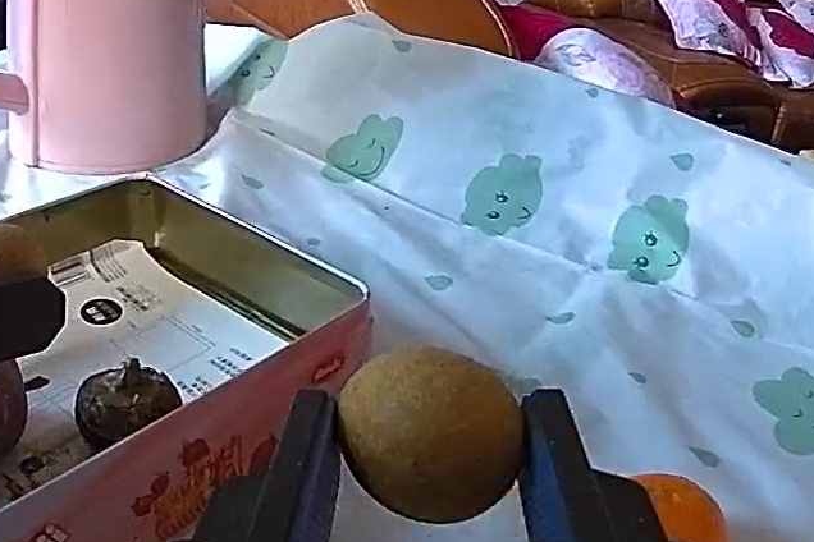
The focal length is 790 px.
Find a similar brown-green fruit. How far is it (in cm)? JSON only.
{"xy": [429, 428], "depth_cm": 10.5}
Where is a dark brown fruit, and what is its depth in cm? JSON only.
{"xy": [117, 400], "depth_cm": 24.3}
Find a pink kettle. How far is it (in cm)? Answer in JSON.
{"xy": [103, 88], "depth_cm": 44.3}
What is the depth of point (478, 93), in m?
0.504
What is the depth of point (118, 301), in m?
0.335
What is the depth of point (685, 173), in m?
0.437
